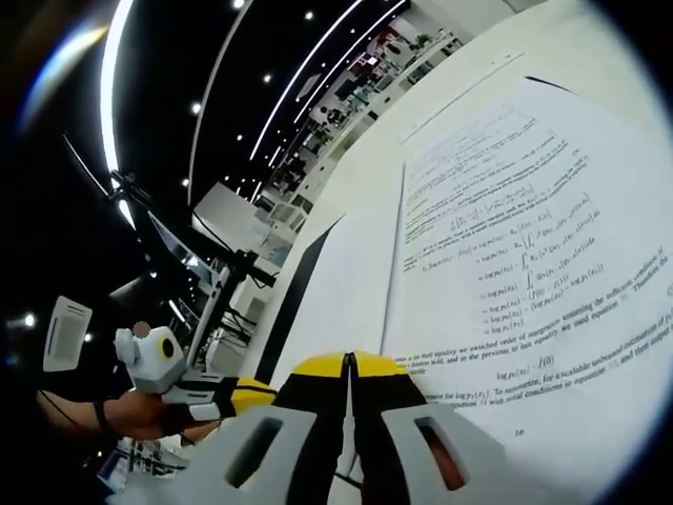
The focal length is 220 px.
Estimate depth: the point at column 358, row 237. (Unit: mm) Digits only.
250
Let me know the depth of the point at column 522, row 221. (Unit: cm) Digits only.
8.0
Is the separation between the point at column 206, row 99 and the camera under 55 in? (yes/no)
No
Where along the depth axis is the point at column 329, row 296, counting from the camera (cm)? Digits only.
22.6
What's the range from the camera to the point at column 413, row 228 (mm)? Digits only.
161
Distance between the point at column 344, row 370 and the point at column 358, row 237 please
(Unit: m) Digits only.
0.175
